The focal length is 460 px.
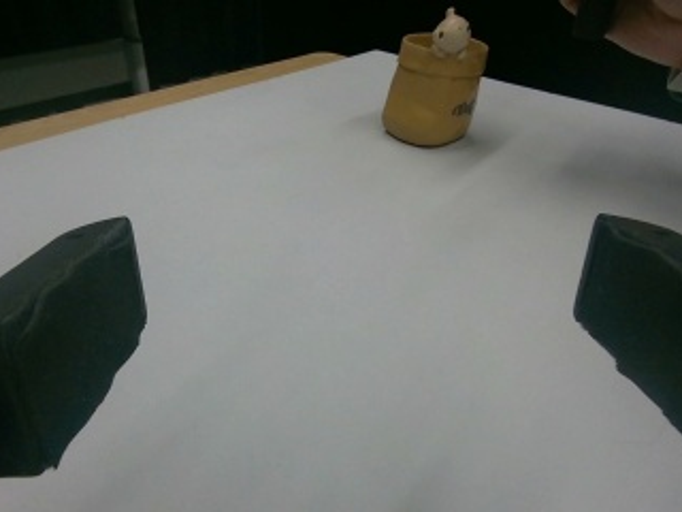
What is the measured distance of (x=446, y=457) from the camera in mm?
177

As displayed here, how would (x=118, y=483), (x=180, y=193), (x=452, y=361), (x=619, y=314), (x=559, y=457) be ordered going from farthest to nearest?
1. (x=180, y=193)
2. (x=452, y=361)
3. (x=559, y=457)
4. (x=118, y=483)
5. (x=619, y=314)

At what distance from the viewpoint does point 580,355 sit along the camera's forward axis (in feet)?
0.744

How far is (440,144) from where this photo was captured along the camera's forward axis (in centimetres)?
41.3

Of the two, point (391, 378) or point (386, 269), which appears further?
point (386, 269)

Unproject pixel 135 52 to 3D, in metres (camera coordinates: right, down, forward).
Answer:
(-0.765, -0.757, 1.692)

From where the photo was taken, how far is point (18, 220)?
10.86 inches

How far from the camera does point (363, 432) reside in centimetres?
18.2

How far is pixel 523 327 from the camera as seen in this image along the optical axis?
24.0 cm

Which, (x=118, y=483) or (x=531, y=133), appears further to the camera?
(x=531, y=133)

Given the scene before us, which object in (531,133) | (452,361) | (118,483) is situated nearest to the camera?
(118,483)

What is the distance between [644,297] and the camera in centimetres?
7.7

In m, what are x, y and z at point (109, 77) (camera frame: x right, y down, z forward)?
(-0.859, -0.661, 1.686)

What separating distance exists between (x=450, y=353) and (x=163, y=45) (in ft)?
6.679

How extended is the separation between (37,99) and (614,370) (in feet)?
6.058

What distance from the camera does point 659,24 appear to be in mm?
340

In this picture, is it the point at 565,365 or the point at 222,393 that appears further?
the point at 565,365

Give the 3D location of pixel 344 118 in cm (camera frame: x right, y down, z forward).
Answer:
(0.3, -13.8, 46.7)

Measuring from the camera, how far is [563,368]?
219 mm

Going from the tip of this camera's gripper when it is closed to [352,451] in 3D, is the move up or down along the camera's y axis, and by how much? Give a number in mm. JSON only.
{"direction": "down", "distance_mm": 78}

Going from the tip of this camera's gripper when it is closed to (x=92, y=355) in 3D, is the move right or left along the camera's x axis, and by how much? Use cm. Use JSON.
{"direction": "left", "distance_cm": 4.1}

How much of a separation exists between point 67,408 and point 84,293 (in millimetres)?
17

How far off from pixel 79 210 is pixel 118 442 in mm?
178

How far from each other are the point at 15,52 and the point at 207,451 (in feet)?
6.639

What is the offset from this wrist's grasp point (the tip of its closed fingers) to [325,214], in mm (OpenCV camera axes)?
(-13, -23, 204)

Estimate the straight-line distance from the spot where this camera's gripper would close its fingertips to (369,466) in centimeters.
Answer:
10.4

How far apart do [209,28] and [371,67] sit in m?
1.652
